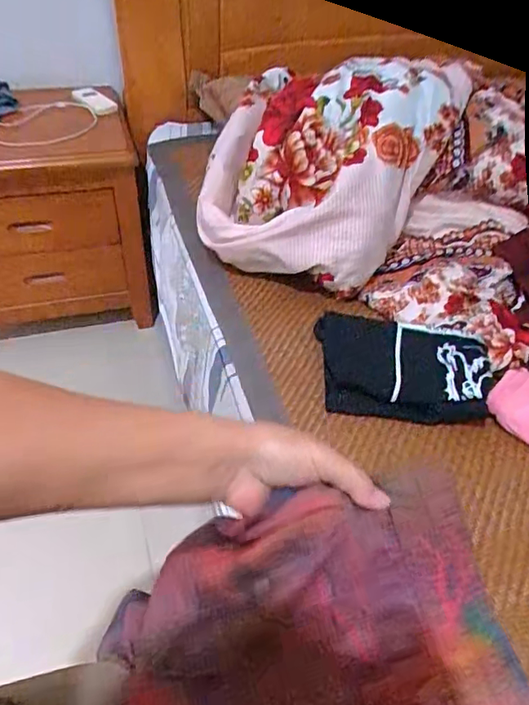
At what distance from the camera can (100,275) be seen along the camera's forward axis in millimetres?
1405

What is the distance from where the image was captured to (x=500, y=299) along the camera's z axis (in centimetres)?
80.7

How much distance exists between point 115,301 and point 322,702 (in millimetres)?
1243

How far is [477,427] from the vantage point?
2.192ft

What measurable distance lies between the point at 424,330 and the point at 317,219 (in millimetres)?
209

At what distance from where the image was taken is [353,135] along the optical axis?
2.539 feet

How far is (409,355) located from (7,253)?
1.032m

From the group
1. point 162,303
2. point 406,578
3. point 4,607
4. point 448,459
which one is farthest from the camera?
point 162,303

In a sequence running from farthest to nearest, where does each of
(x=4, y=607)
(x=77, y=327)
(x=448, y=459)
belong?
(x=77, y=327), (x=4, y=607), (x=448, y=459)

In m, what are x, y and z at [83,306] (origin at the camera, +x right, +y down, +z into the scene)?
(-0.485, -0.124, 1.458)

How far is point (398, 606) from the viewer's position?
13.36 inches

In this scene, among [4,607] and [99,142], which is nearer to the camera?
[4,607]

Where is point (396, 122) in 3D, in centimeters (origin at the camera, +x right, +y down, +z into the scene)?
(18.3, -31.9, 75.4)

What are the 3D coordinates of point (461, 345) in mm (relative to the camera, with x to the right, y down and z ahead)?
(257, -9, 709)

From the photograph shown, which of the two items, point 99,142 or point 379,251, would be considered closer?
point 379,251

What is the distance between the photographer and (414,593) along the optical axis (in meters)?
0.341

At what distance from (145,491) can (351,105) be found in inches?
25.54

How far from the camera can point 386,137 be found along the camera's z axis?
29.27 inches

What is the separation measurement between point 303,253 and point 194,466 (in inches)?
19.03

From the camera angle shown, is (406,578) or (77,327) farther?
(77,327)

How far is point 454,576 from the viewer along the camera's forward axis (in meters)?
0.344

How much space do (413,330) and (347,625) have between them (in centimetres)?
46.6

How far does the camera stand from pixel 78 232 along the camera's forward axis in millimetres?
1299
